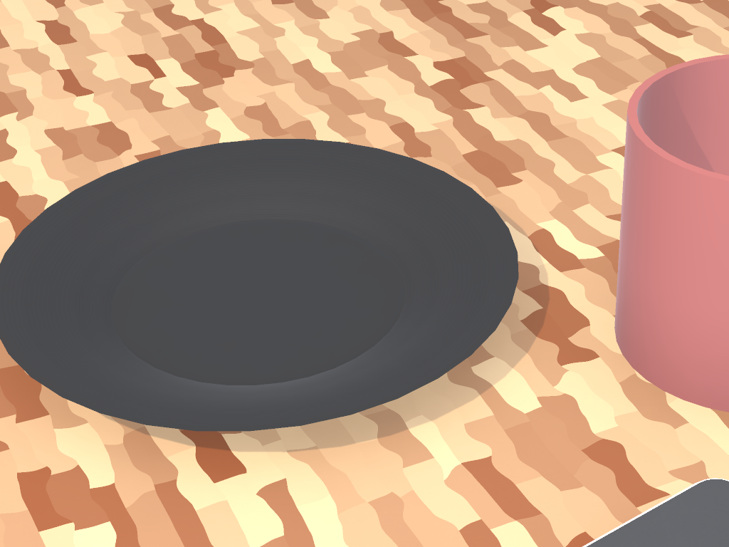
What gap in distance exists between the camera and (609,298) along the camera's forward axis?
572 mm

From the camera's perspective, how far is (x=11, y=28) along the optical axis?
0.786m

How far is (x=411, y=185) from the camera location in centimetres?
61.6

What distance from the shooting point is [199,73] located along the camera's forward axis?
2.414 ft

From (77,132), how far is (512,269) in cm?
22.9

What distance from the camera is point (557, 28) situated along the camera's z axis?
76.1 centimetres

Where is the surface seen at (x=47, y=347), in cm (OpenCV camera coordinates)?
(-10.6, 2.5, 53.6)

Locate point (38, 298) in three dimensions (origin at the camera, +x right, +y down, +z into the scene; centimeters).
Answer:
(-11.4, 0.9, 56.3)

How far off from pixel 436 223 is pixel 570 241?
0.171ft

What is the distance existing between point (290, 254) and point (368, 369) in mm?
86

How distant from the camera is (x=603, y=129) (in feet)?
2.219

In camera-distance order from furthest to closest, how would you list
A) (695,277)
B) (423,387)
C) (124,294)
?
1. (124,294)
2. (423,387)
3. (695,277)

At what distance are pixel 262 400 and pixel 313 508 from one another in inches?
1.74

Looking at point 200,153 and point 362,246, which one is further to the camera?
point 200,153

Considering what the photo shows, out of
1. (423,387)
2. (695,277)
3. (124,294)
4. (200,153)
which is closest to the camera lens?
(695,277)

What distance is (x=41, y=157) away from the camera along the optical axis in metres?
0.675

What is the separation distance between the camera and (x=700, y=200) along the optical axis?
48.1 cm

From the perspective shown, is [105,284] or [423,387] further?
[105,284]

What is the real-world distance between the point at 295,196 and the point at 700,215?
0.190m

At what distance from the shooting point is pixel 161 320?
0.564m

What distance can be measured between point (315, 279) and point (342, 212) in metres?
0.043

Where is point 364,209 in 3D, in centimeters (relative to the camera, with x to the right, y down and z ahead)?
(0.0, -2.5, 61.4)
